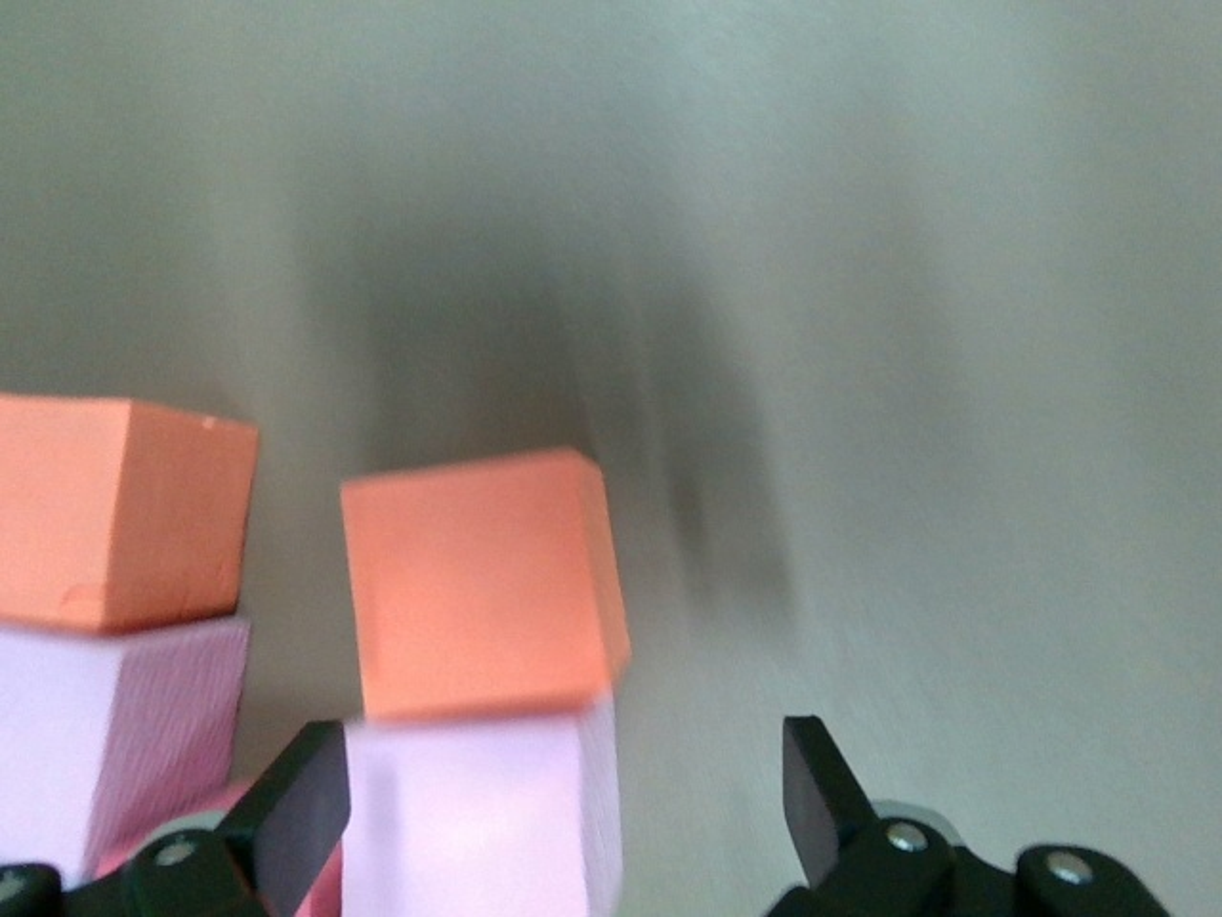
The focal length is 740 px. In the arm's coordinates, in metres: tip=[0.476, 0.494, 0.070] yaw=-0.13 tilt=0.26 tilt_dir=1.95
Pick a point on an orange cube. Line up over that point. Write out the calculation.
Orange cube: at (485, 583)
Going straight down, the gripper lands at: (571, 724)
Offset right in the picture ≈ -0.020 m
Offset up in the picture ≈ 0.033 m
Picture right, in the arm's axes = (cos(yaw), sin(yaw)) = (cos(-0.13), sin(-0.13)) = (0.992, -0.130)
Picture up, in the arm's axes = (-sin(yaw), cos(yaw)) = (0.130, 0.992)
Move = offset right × picture right + offset up × picture up = -0.020 × (0.992, -0.130) + 0.033 × (0.130, 0.992) = (-0.016, 0.035) m
Goal = tip + move = (0.476, 0.494) + (-0.016, 0.035) = (0.460, 0.529) m
Length of the move = √((-0.016)² + 0.035²) = 0.038 m
Lined up before moving (within 0.02 m)? 0.038 ≥ 0.02, so no
